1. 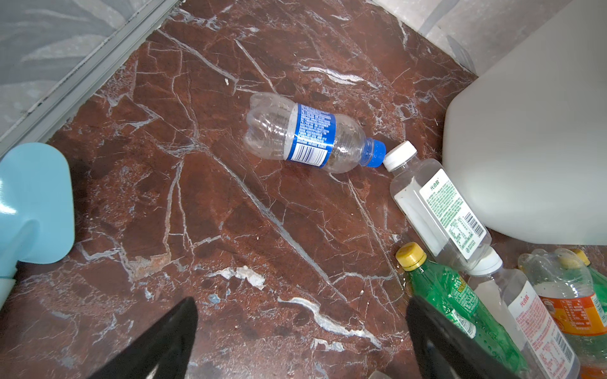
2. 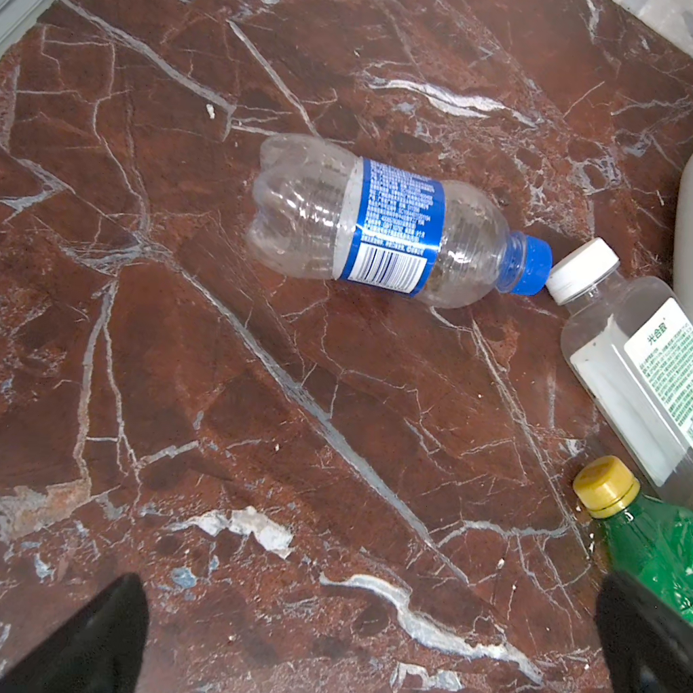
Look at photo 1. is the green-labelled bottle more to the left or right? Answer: Right
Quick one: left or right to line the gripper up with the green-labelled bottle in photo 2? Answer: Right
